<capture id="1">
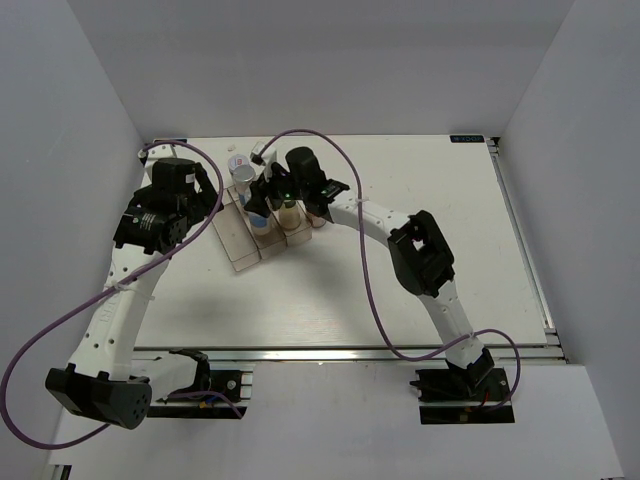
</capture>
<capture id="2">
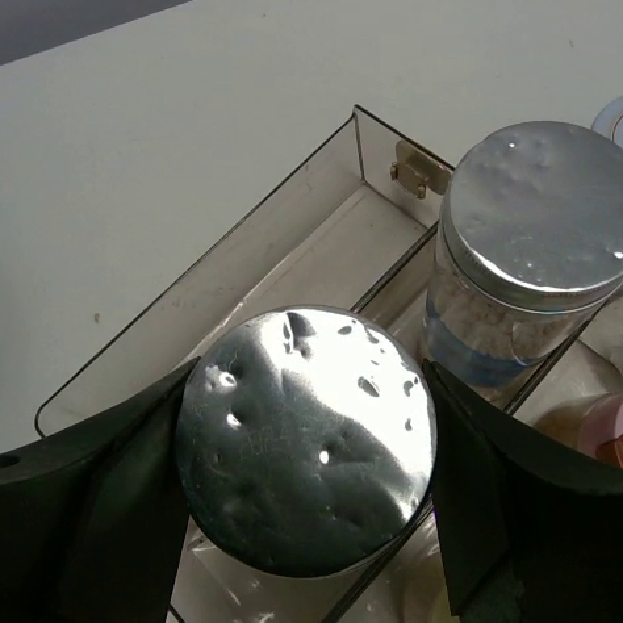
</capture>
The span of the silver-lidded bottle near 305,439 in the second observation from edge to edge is 5.2 cm.
